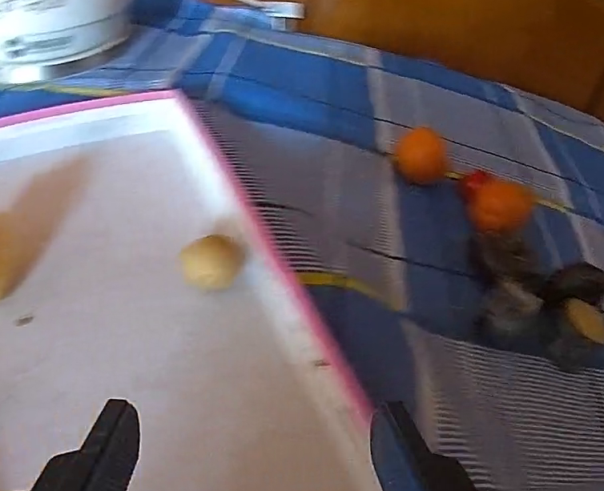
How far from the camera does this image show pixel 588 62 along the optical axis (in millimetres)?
522

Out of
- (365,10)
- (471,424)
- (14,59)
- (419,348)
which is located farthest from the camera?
(365,10)

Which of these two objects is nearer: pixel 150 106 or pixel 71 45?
pixel 150 106

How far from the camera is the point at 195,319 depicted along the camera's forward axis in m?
0.216

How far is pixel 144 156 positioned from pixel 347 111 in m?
0.173

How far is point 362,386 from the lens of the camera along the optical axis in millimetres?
200

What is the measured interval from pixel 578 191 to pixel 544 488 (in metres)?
0.300

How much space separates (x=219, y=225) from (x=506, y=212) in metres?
0.185

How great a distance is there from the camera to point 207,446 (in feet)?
0.577

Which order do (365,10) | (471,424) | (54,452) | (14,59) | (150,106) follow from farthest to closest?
(365,10) → (14,59) → (150,106) → (471,424) → (54,452)

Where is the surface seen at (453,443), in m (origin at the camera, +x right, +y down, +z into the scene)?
(0.064, 0.080, 0.184)

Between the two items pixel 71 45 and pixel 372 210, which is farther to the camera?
pixel 71 45

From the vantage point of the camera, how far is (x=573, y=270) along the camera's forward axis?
0.265m

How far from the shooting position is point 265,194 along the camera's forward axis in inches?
11.06

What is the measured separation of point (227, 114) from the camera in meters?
0.341

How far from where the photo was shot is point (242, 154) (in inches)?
12.27

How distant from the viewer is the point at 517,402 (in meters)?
0.227

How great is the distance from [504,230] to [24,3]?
0.381m

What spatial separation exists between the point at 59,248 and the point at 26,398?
0.277 ft

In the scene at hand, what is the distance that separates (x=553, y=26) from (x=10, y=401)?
62.9 cm

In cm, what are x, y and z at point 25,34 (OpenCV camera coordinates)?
(-21.1, -17.1, 31.7)

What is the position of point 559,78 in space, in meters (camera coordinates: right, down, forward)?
(0.332, -0.216, 0.543)

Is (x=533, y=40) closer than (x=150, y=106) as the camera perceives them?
No
